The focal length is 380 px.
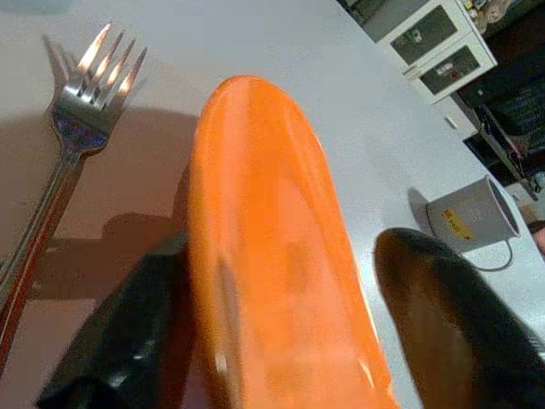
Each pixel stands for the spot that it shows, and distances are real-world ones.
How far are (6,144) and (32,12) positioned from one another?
71 millimetres

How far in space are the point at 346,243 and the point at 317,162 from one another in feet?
0.190

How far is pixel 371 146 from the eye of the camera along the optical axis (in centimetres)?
41.7

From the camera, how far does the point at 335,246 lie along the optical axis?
0.747 ft

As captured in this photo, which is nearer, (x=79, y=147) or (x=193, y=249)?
(x=193, y=249)

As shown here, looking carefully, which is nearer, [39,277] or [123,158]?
[39,277]

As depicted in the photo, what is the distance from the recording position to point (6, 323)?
10.6 cm

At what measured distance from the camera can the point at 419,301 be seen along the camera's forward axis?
80 mm

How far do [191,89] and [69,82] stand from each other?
80mm

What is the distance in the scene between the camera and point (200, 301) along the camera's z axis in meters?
0.072

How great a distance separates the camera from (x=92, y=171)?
5.84 inches

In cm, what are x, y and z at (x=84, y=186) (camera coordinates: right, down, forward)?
(-7.3, -0.7, 14.3)

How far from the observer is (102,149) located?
153mm

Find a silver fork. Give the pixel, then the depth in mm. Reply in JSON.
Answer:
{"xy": [68, 163], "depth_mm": 142}

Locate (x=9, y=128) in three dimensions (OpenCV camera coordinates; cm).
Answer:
(-9.5, -2.7, 13.2)

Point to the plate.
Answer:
(265, 229)

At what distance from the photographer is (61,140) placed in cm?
14.3

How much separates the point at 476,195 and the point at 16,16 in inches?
17.68

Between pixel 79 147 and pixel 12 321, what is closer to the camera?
pixel 12 321
